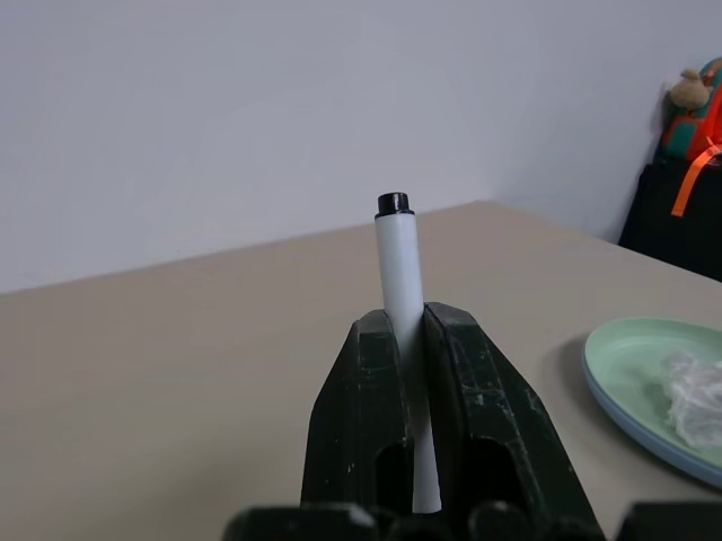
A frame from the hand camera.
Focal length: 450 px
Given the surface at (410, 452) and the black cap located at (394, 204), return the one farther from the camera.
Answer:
black cap located at (394, 204)
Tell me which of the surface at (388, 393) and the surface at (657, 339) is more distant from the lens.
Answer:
surface at (657, 339)
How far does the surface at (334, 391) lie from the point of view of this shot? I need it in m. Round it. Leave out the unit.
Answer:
0.07
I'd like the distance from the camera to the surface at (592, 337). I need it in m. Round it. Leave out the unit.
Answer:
0.36
